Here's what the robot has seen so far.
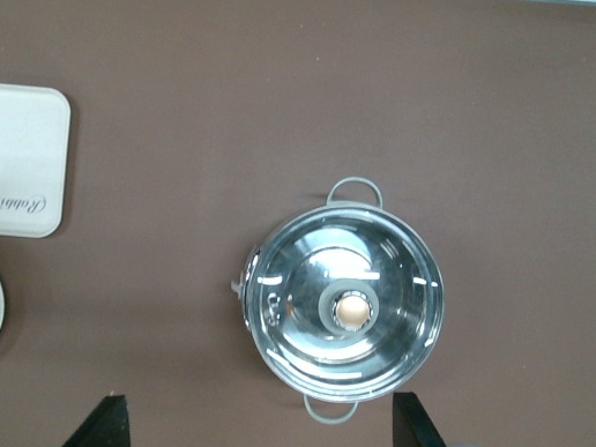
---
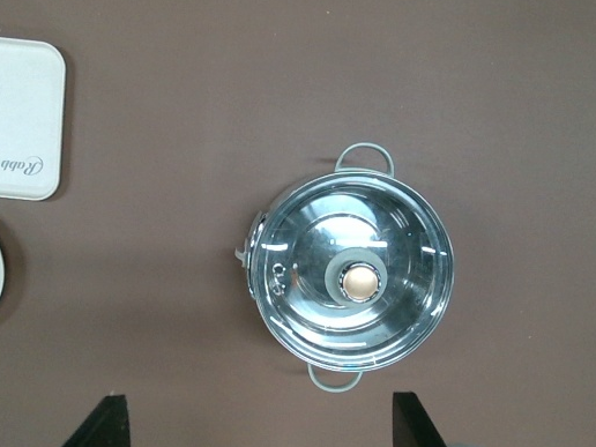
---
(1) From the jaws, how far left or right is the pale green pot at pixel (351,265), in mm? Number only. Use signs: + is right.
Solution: 82
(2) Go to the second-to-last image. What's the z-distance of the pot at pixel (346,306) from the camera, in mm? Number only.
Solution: 503
